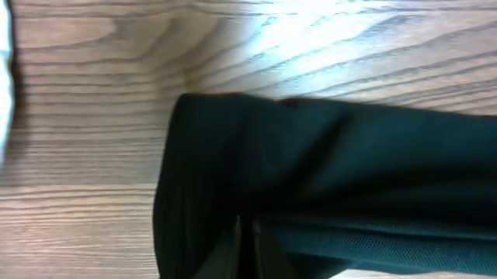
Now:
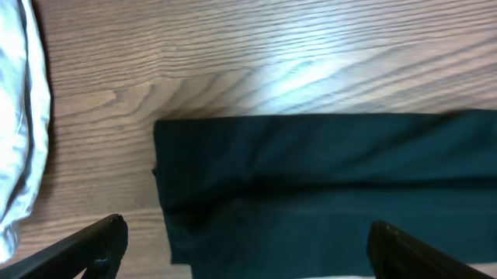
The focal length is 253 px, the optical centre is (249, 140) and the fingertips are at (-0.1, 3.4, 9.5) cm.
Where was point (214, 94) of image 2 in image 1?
[265, 47]
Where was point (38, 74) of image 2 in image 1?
out of view
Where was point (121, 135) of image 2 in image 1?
[122, 88]
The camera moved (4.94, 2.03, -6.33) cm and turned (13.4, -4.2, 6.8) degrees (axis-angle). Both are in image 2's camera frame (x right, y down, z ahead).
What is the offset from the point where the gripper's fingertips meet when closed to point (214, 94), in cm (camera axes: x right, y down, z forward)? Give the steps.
In image 1: (265, 47)
Lens distortion: small
With the camera's turn undone = (265, 47) rotated by (-13.4, 4.2, -6.8) degrees = (275, 107)
Shift in x = 275 - 214 = 61 px
Pixels from centre = 275 - 249 = 26 px
Depth = (focal length * move right - pixels from centre * move ahead) / shift = (253 * 4.94 - 26 * (-6.33)) / 61 = (1249.82 - (-164.58)) / 61 = 1414.4 / 61 = 23.2 cm
Right of the camera = (x - centre x) * depth / focal length = (214 - 249) * 23.2 / 253 = -3.2 cm
Down from the camera = (y - centre y) * depth / focal length = (94 - 140) * 23.2 / 253 = -4.2 cm
Offset = (right, down, depth) - fingertips = (-3.2, -4.2, 23.2) - (-0.1, 3.4, 9.5) = (-3.1, -7.6, 13.7) cm
Is that point where the fingertips would close? no
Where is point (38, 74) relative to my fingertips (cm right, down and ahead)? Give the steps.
In image 1: out of view, so can't triangulate
Estimated depth ≈ 22.5 cm
Right of the camera ≈ -19.0 cm
Down from the camera ≈ -6.0 cm
Offset = (right, down, depth) - fingertips = (-19.0, -6.0, 22.5) - (-0.1, 3.4, 9.5) = (-18.9, -9.4, 13.0) cm
Is that point where the fingertips would close? no
